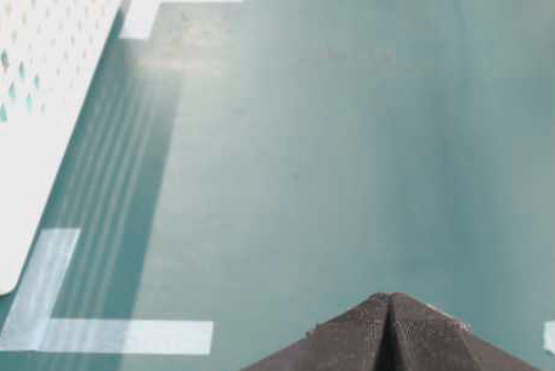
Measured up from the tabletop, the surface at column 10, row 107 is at 0.063 m.
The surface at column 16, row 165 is 0.039 m above the tabletop.
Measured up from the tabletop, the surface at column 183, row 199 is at 0.000 m.
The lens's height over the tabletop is 0.254 m.
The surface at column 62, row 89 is 0.029 m above the tabletop.
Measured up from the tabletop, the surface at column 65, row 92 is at 0.025 m.
